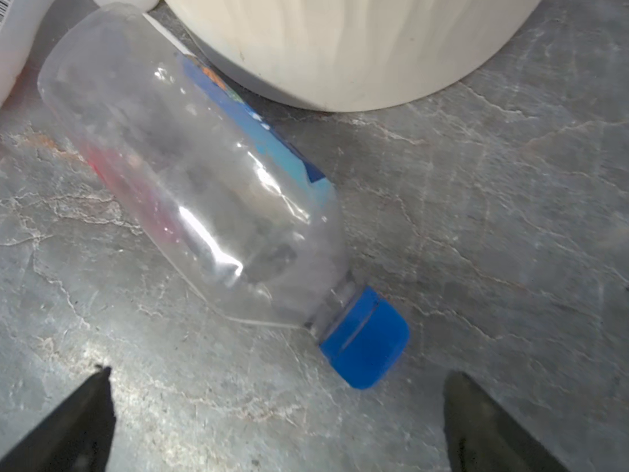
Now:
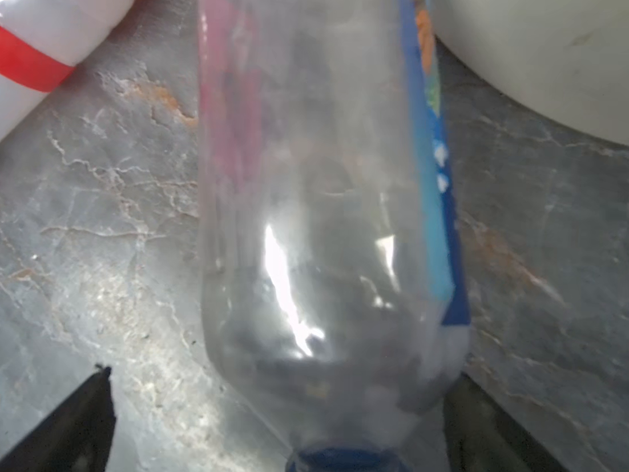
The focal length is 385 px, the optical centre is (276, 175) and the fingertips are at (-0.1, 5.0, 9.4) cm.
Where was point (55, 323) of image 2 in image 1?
out of view
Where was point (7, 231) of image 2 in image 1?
out of view
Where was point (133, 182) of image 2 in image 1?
[28, 203]
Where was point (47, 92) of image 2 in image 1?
out of view
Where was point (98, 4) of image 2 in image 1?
out of view
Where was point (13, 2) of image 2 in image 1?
out of view
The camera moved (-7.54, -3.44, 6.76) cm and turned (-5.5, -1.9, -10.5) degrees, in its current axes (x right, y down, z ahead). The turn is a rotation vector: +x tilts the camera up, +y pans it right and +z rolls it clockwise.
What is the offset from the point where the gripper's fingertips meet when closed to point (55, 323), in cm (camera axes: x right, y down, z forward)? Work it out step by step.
Same point in image 1: out of view, so can't triangulate
Depth by eye ≈ 15.1 cm
Right of the camera ≈ -8.7 cm
Down from the camera ≈ 5.4 cm
From the fingertips = (right, down, depth) - fingertips = (-8.7, 5.4, 15.1) - (-0.1, 5.0, 9.4) = (-8.6, 0.4, 5.7) cm
Would the fingertips close on that exact spot? no
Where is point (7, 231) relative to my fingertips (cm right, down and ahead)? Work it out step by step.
Same point in image 1: out of view, so can't triangulate
Depth by eye ≈ 16.2 cm
Right of the camera ≈ -11.4 cm
Down from the camera ≈ 2.2 cm
From the fingertips = (right, down, depth) - fingertips = (-11.4, 2.2, 16.2) - (-0.1, 5.0, 9.4) = (-11.3, -2.8, 6.8) cm
Would the fingertips close on that exact spot? no
